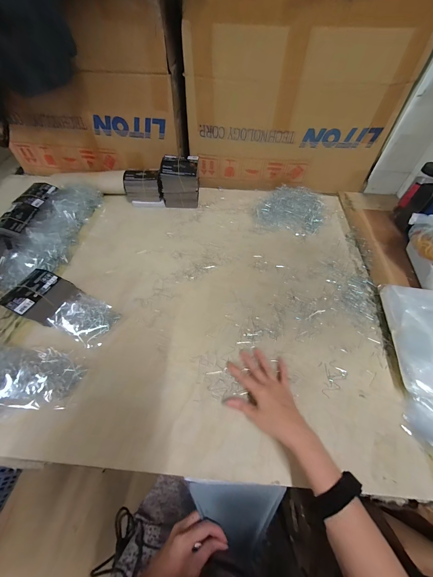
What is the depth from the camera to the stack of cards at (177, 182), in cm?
71.4
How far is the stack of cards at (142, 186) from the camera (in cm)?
74.2
